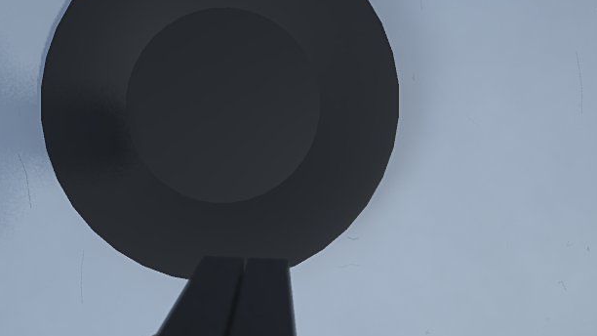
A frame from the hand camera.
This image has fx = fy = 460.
I'd like the distance from the camera to the plate seen at column 218, row 120. [centimeters] A rough figure will do.
26
Measure the plate seen at column 218, row 120 to pixel column 545, row 25, straight line. [centimeters] A rough figure will do.
19
Please tell me the depth of pixel column 545, row 25 as seen from the camera. [centimeters] A rough figure will do.
26
How far is pixel column 283, row 40 from pixel column 437, row 332? [centimeters] A rough figure will do.
19
